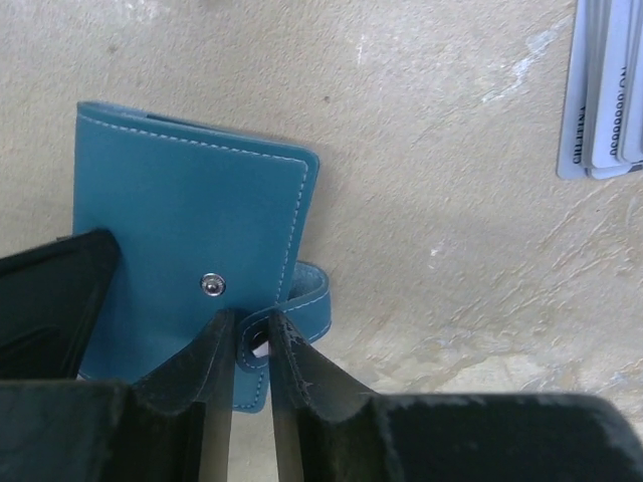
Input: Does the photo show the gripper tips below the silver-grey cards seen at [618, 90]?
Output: Yes.
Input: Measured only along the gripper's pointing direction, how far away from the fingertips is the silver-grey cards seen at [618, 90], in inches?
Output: 1.3 in along the approach axis.
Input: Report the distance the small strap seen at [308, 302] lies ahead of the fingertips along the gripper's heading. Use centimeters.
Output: Approximately 0.7 cm.
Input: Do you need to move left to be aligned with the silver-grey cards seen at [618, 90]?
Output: No
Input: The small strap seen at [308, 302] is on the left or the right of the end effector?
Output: I'm going with right.
